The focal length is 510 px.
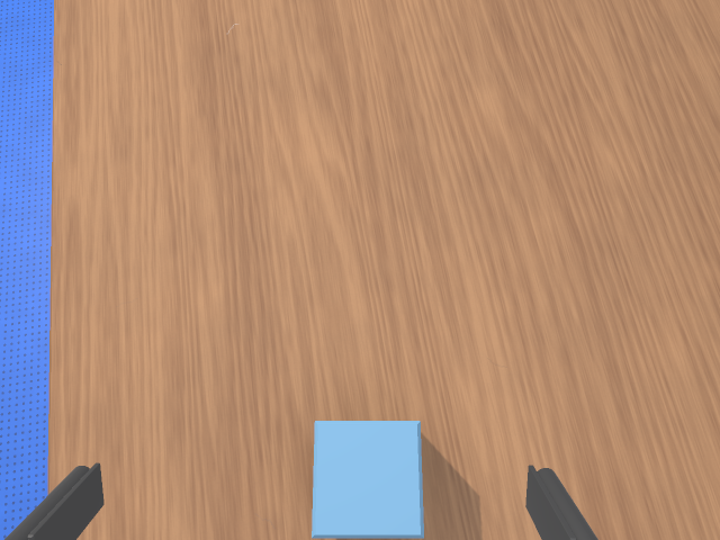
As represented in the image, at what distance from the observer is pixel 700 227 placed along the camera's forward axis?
0.256 metres

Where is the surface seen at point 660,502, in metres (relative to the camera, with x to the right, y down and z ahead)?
(0.130, 0.100, 0.219)

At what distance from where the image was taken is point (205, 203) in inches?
10.35

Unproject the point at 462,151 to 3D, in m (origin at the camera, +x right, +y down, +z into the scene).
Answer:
(0.055, -0.063, 0.270)

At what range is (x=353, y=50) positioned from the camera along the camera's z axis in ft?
0.952

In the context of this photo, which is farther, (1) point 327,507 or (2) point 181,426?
(2) point 181,426

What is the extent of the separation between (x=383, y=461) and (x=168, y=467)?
0.102 metres

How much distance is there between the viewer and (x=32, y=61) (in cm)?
131.5

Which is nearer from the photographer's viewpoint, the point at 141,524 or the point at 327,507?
the point at 327,507

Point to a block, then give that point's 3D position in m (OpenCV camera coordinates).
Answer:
(368, 479), at (0.003, 0.077, 0.185)

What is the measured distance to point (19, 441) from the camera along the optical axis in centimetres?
103.7

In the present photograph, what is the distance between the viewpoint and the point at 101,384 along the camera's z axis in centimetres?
23.6

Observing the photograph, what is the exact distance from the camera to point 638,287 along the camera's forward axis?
0.247 m

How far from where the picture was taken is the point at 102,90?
0.284 m

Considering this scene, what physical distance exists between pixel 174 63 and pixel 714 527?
13.78 inches

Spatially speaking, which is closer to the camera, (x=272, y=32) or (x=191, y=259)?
(x=191, y=259)

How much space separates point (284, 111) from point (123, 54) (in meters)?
0.102

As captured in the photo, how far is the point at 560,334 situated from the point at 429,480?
9.1 cm
